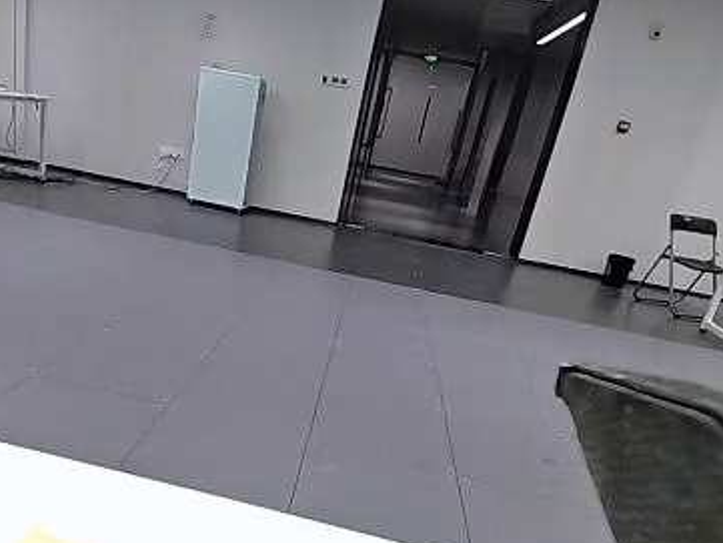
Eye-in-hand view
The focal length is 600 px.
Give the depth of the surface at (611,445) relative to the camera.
8.4 cm
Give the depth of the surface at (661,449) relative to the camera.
7.3 cm
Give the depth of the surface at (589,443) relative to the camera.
9.0 cm
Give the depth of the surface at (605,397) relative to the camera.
8.6 cm
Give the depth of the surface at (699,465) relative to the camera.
6.7 cm
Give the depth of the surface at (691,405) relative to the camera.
7.1 cm
